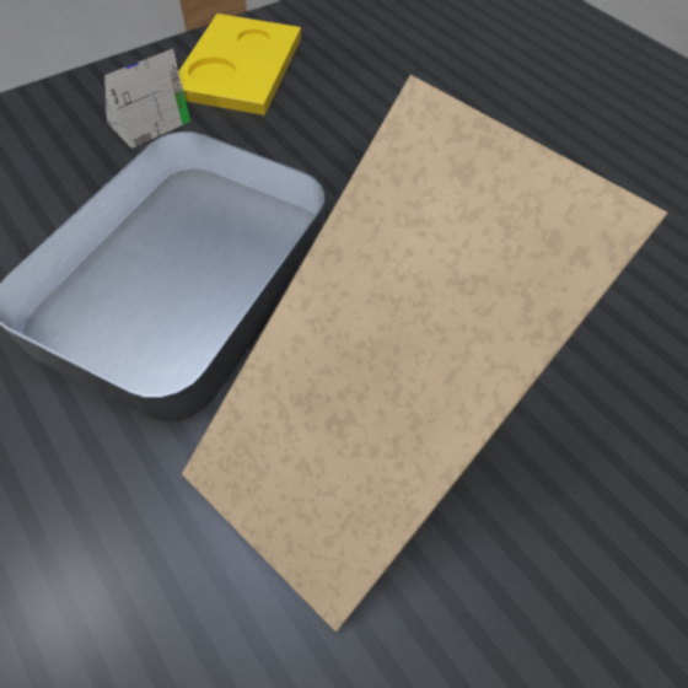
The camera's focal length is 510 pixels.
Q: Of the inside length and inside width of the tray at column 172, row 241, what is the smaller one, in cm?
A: 13 centimeters
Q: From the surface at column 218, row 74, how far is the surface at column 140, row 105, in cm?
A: 10 centimeters
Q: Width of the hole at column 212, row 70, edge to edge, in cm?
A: 4 centimeters
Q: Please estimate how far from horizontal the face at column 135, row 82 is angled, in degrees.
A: 90°
